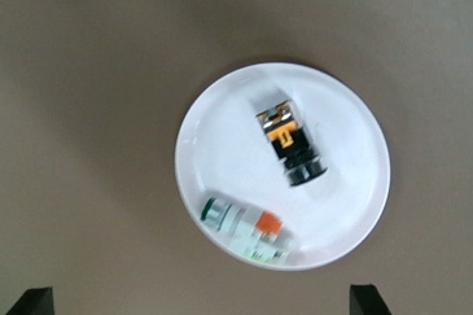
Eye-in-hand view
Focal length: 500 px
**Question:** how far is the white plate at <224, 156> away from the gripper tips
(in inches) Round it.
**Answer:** around 11 inches

